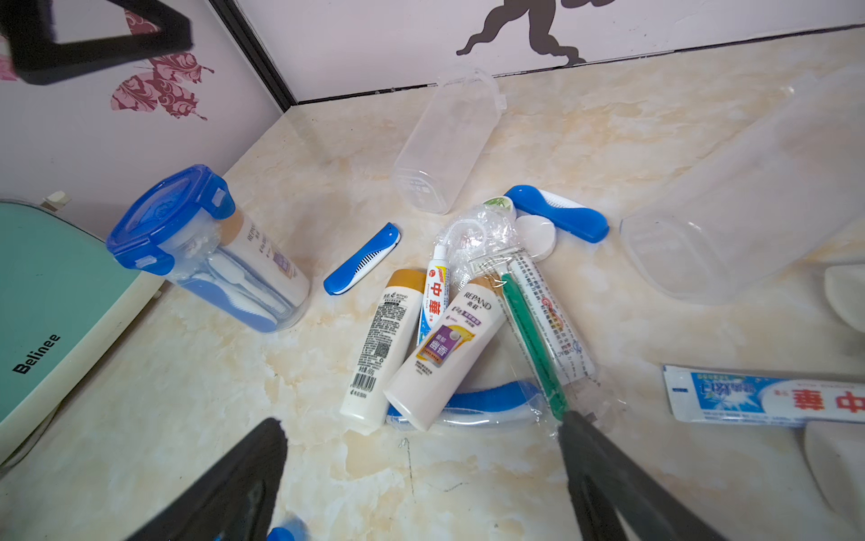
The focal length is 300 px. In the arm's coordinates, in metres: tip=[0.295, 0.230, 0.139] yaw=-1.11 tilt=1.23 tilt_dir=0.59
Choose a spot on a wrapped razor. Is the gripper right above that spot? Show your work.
Wrapped razor: pixel (534, 347)
Where the gripper would land: (493, 493)
Error right in the picture ≈ 0.041 m
Error up in the picture ≈ 0.068 m
Picture right, in the arm's axes = (cos(yaw), sin(yaw)) = (cos(-1.11), sin(-1.11)) = (0.445, -0.896)
Picture up, in the arm's axes = (-sin(yaw), cos(yaw)) = (0.896, 0.445)
Move = error right * picture right + error up * picture up = 0.041 * (0.445, -0.896) + 0.068 * (0.896, 0.445) = (0.079, -0.006) m
Goal = tip + move = (0.295, 0.230) + (0.079, -0.006) = (0.374, 0.224) m
Distance to move = sqrt(0.079^2 + (-0.006)^2) = 0.079 m
Lined up (within 0.02 m)? 0.079 >= 0.02, so no
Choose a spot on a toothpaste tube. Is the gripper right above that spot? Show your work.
Toothpaste tube: pixel (435, 299)
Where the gripper would land: (493, 493)
Error right in the picture ≈ -0.025 m
Error up in the picture ≈ 0.120 m
Picture right, in the arm's axes = (cos(yaw), sin(yaw)) = (cos(-1.11), sin(-1.11)) = (0.445, -0.896)
Picture up, in the arm's axes = (-sin(yaw), cos(yaw)) = (0.896, 0.445)
Move = error right * picture right + error up * picture up = -0.025 * (0.445, -0.896) + 0.120 * (0.896, 0.445) = (0.096, 0.076) m
Goal = tip + move = (0.295, 0.230) + (0.096, 0.076) = (0.391, 0.306) m
Distance to move = sqrt(0.096^2 + 0.076^2) = 0.122 m
Lined up (within 0.02 m)? 0.122 >= 0.02, so no
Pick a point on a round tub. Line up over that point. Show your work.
Round tub: pixel (536, 237)
Where the gripper would land: (493, 493)
Error right in the picture ≈ 0.066 m
Error up in the picture ≈ 0.166 m
Picture right, in the arm's axes = (cos(yaw), sin(yaw)) = (cos(-1.11), sin(-1.11)) = (0.445, -0.896)
Picture up, in the arm's axes = (-sin(yaw), cos(yaw)) = (0.896, 0.445)
Move = error right * picture right + error up * picture up = 0.066 * (0.445, -0.896) + 0.166 * (0.896, 0.445) = (0.178, 0.015) m
Goal = tip + move = (0.295, 0.230) + (0.178, 0.015) = (0.473, 0.245) m
Distance to move = sqrt(0.178^2 + 0.015^2) = 0.179 m
Lined up before the move (within 0.02 m)? 0.179 >= 0.02, so no
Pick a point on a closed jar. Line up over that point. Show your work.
Closed jar: pixel (206, 253)
Where the gripper would land: (493, 493)
Error right in the picture ≈ -0.180 m
Error up in the picture ≈ 0.134 m
Picture right, in the arm's axes = (cos(yaw), sin(yaw)) = (cos(-1.11), sin(-1.11)) = (0.445, -0.896)
Picture up, in the arm's axes = (-sin(yaw), cos(yaw)) = (0.896, 0.445)
Move = error right * picture right + error up * picture up = -0.180 * (0.445, -0.896) + 0.134 * (0.896, 0.445) = (0.040, 0.221) m
Goal = tip + move = (0.295, 0.230) + (0.040, 0.221) = (0.335, 0.451) m
Distance to move = sqrt(0.040^2 + 0.221^2) = 0.225 m
Lined up before the move (within 0.02 m)? 0.225 >= 0.02, so no
